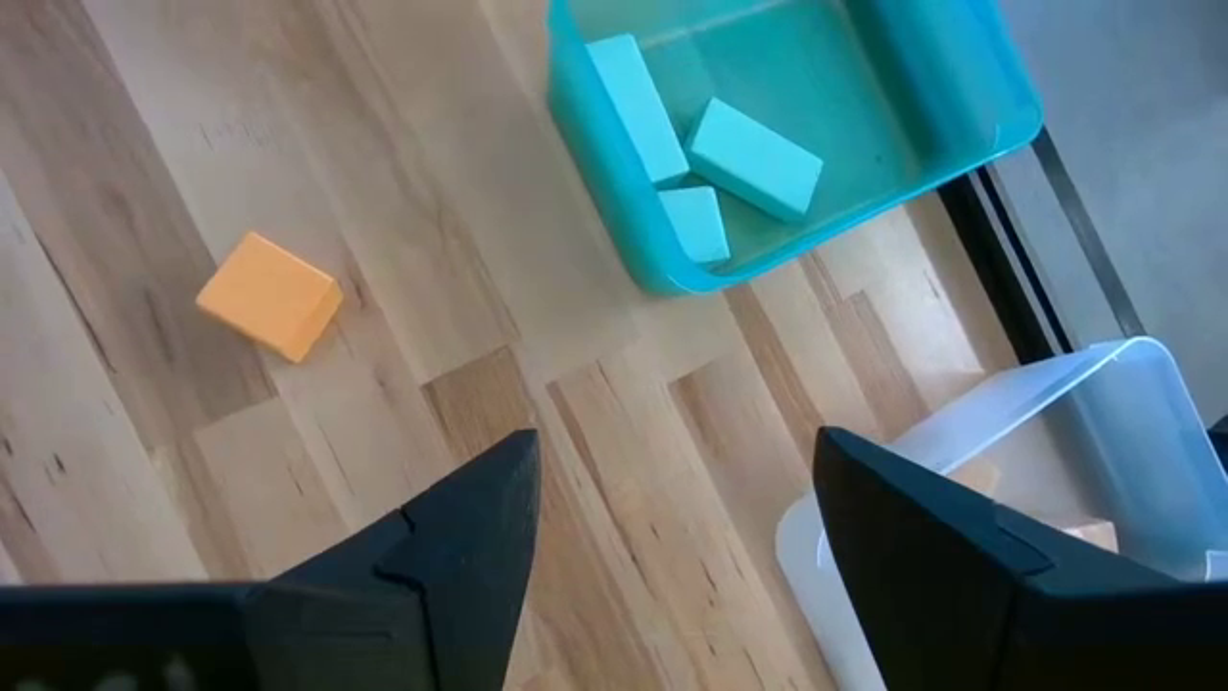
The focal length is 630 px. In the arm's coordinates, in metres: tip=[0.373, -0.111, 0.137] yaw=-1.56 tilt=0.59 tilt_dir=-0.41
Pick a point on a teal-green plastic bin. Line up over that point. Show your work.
Teal-green plastic bin: at (797, 125)
Where the gripper would land: (555, 457)
Gap right in the image ~ 0.114 m
Gap up in the image ~ 0.159 m
Image right, in the arm's axes = (cos(yaw), sin(yaw)) = (cos(-1.56), sin(-1.56)) = (0.011, -1.000)
Image up, in the arm's axes = (-sin(yaw), cos(yaw)) = (1.000, 0.011)
Move = gap right * image right + gap up * image up = 0.114 * (0.011, -1.000) + 0.159 * (1.000, 0.011) = (0.160, -0.112) m
Target = tip + move = (0.373, -0.111) + (0.160, -0.112) = (0.533, -0.223) m
Distance to move = sqrt(0.160**2 + (-0.112)**2) = 0.195 m
Lined up before the move (within 0.02 m)? 0.195 >= 0.02, so no
